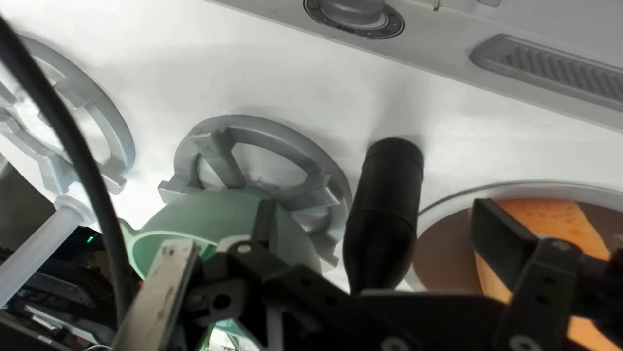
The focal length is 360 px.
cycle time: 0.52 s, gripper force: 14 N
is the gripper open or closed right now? it's open, with its black fingers spread apart.
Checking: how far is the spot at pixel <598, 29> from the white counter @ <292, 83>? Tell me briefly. I get 9.0 inches.
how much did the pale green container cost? can't tell from a photo
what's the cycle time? 0.52 s
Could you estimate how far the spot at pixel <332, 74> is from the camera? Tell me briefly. Approximately 7.1 inches.
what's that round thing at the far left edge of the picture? it's a grey stove burner grate.
